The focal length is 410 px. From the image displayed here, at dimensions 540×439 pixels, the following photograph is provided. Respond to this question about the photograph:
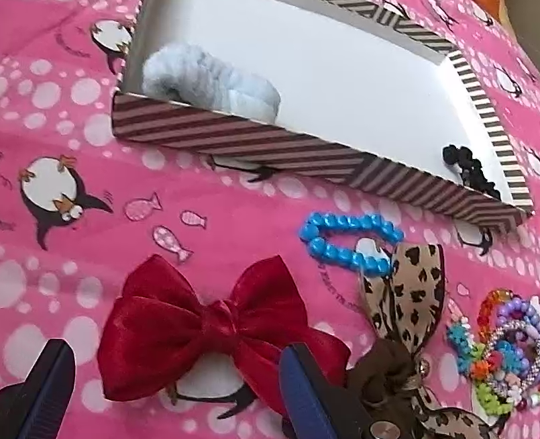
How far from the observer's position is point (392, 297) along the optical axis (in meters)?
0.218

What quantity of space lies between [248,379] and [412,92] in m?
0.323

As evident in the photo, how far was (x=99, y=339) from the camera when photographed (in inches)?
6.53

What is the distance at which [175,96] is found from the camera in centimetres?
21.1

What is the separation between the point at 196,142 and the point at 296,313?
11.0 cm

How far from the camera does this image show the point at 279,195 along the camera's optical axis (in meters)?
0.247

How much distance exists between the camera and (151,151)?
0.229 m

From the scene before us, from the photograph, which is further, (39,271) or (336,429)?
(39,271)

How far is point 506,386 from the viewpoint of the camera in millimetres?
234

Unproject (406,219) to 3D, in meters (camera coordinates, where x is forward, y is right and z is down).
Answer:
(0.281, 0.097, -0.001)

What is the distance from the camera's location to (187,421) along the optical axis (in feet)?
0.536

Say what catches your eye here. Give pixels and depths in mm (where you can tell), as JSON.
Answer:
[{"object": "pale blue fluffy scrunchie", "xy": [207, 75], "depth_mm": 220}, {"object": "leopard-print ribbon scrunchie", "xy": [409, 302], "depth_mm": 203}, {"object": "blue bead bracelet", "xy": [349, 239]}, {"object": "striped box", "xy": [220, 142], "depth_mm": 230}, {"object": "black scrunchie", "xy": [469, 166], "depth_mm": 307}, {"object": "red bow", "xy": [214, 333], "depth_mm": 168}]

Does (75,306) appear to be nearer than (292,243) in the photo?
Yes

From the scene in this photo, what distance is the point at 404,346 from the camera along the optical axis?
0.199m

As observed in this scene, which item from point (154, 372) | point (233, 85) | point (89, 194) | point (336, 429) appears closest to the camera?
point (336, 429)

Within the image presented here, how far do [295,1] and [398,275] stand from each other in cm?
29.9

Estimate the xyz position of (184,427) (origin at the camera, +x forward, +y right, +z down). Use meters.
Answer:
(0.161, -0.034, 0.091)

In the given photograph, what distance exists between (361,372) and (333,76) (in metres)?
0.245
